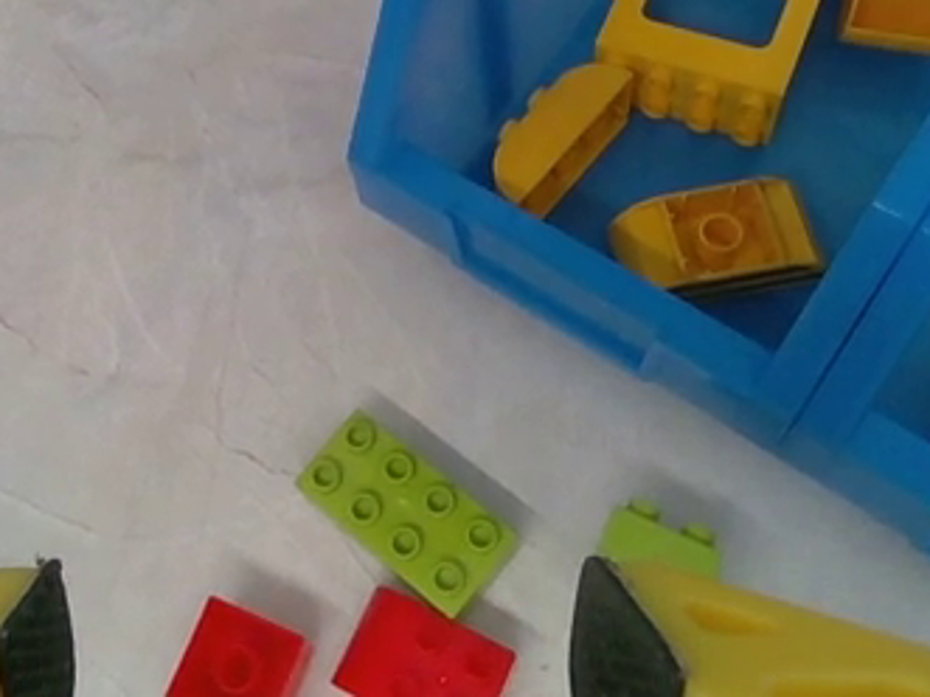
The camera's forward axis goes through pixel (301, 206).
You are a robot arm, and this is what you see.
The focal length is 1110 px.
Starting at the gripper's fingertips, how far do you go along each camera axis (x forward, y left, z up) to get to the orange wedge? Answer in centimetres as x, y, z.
(26.2, -13.2, 2.7)
